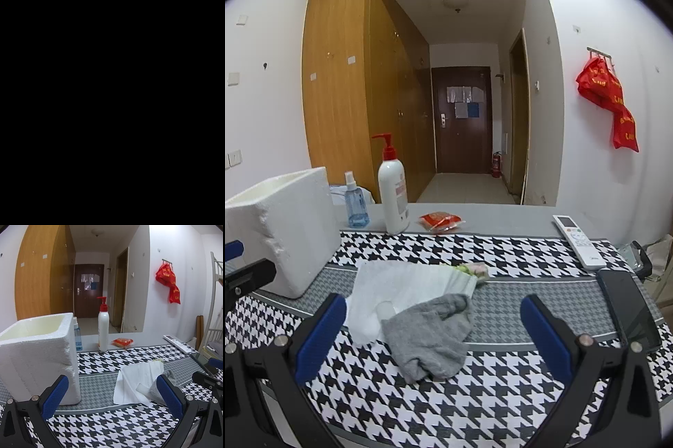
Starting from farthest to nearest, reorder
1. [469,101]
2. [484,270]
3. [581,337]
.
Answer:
[469,101] → [484,270] → [581,337]

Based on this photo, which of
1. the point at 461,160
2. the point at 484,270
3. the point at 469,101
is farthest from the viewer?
the point at 461,160

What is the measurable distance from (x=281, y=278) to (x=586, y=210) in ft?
5.226

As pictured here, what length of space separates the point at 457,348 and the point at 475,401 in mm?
58

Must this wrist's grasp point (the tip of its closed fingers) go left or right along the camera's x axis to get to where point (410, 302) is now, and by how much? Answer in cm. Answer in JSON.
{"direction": "left", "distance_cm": 3.8}

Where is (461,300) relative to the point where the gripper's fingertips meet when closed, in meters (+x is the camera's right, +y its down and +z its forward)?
(0.023, 0.042, 0.097)

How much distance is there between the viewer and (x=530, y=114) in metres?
1.706

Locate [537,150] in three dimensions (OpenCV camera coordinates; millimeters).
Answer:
(763, -632, 1624)

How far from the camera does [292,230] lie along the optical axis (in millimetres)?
241

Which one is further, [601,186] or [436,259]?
[601,186]

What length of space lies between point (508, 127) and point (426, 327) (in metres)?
3.129

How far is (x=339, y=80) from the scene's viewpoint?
1111 millimetres

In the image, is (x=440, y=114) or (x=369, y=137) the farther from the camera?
(x=440, y=114)

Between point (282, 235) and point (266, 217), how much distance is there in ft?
0.125

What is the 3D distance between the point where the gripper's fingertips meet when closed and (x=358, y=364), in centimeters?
14.2

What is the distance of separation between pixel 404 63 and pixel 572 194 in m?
2.105

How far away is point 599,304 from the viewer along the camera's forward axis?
0.231m

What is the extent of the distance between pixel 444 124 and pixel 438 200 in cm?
174.2

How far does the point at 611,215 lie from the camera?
1.225 m

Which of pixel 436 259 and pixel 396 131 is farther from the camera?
pixel 396 131

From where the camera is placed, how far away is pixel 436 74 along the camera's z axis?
3.094 m

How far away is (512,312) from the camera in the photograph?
24.0 cm

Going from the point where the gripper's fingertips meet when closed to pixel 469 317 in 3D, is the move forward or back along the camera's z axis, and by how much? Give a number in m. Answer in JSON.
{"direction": "forward", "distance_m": 0.084}

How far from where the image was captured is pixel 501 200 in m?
2.640

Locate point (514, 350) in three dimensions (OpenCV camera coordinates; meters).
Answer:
(0.074, 0.135, 0.191)

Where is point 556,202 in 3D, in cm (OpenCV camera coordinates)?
(71.6, -15.0, 126.5)

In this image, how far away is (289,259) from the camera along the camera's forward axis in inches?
9.10
